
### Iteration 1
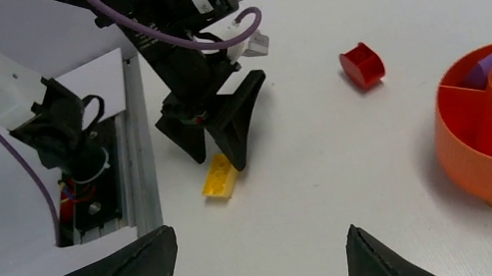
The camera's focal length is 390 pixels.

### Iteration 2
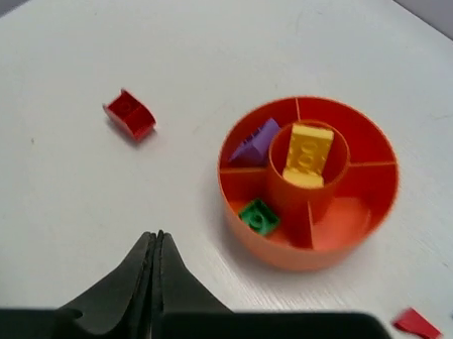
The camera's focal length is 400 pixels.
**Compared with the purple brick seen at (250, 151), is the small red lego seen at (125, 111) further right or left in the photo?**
left

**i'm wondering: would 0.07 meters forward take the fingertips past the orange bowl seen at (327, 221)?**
No

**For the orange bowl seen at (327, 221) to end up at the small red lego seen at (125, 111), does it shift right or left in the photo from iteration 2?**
left

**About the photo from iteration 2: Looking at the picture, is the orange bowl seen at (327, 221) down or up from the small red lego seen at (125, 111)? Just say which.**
down

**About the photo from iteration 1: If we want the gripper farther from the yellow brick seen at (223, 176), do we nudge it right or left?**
right

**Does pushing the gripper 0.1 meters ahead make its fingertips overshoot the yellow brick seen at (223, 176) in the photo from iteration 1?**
No

